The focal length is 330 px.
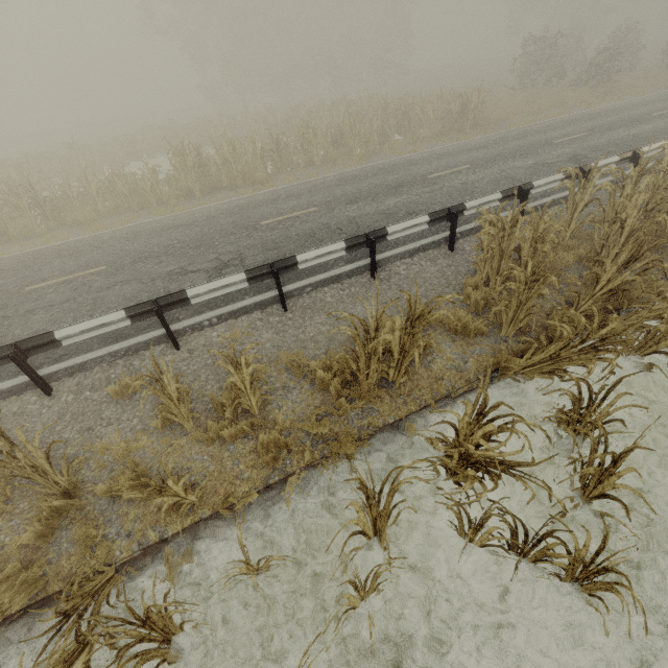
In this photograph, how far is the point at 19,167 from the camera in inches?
734

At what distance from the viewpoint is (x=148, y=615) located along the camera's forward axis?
8.65 feet

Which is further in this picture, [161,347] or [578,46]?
[578,46]

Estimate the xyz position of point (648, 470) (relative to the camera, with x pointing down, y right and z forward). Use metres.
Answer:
(1.72, 3.97, 4.22)

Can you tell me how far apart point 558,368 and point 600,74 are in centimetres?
2888

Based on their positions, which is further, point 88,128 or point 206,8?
point 88,128

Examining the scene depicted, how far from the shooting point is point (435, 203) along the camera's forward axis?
934 centimetres

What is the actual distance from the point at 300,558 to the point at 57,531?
2698 millimetres

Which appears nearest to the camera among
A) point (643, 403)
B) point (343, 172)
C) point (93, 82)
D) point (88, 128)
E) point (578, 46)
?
point (643, 403)

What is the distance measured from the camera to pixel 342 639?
3.32m

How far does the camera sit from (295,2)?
34.8 meters

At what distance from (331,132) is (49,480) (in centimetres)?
1799

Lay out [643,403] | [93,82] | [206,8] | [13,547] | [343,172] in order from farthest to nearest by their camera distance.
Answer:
1. [93,82]
2. [206,8]
3. [343,172]
4. [643,403]
5. [13,547]

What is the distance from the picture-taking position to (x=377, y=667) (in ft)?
10.3

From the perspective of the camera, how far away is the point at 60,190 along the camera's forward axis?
42.9ft

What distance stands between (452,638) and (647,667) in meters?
1.65

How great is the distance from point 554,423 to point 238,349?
481 centimetres

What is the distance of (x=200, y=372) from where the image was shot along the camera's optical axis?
5.41 metres

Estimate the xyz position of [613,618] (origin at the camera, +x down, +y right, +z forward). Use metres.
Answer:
(2.74, 2.69, 3.21)

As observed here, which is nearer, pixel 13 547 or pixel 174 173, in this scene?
pixel 13 547
